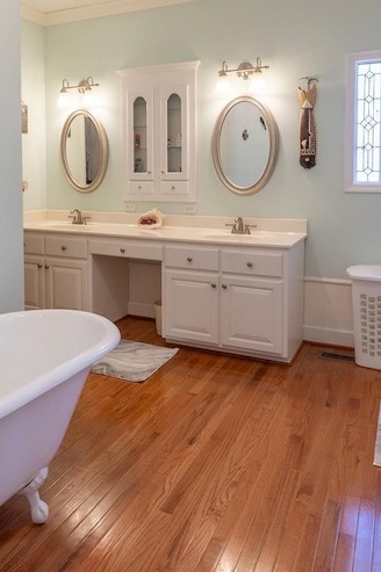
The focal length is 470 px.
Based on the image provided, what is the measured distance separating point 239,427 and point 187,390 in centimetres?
48

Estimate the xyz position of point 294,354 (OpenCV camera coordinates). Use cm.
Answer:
(72, 44, 344)

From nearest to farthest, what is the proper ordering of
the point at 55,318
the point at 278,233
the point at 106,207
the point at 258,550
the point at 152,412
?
the point at 258,550
the point at 55,318
the point at 152,412
the point at 278,233
the point at 106,207

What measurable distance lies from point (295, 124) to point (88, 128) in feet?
6.14

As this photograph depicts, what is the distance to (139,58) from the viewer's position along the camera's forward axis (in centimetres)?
375

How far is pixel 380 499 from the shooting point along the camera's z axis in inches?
81.7

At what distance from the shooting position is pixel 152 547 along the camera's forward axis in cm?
183

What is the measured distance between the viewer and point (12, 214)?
250cm

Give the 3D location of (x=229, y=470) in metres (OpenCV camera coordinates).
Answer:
(0.17, 0.77, 2.24)

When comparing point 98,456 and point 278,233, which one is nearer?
point 98,456

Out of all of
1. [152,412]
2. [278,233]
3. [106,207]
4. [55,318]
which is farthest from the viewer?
[106,207]

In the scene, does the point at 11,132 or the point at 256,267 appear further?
the point at 256,267

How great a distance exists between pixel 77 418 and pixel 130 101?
2567mm

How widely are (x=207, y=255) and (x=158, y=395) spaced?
3.13 ft

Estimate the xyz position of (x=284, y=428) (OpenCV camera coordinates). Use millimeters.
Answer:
(467, 683, 2567)

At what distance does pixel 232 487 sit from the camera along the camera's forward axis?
7.00 feet

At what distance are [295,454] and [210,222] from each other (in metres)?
1.96

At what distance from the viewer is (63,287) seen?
3.88m

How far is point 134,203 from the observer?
4083mm

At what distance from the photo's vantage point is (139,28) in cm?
370

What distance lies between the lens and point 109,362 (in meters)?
3.33

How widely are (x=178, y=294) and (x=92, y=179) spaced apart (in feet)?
4.91

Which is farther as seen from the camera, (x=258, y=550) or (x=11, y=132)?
(x=11, y=132)
